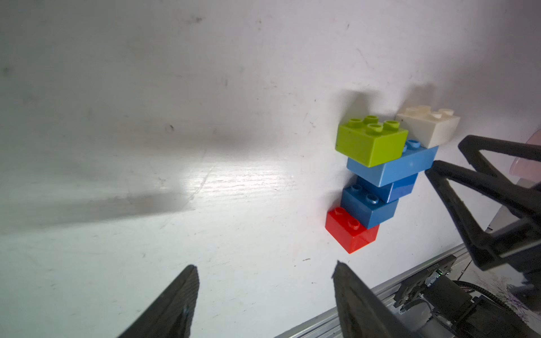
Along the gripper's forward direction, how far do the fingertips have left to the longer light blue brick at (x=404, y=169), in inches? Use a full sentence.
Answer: Moving straight along its axis, the tool tip reaches the level of the longer light blue brick at (x=404, y=169) after 2.4 inches.
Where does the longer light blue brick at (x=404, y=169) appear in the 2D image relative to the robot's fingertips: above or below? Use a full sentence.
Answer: In the 2D image, the longer light blue brick at (x=404, y=169) is above the robot's fingertips.
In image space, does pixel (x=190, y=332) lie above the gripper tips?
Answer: No.
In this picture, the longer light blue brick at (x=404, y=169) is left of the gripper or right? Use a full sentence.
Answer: Relative to the gripper, the longer light blue brick at (x=404, y=169) is on the right.
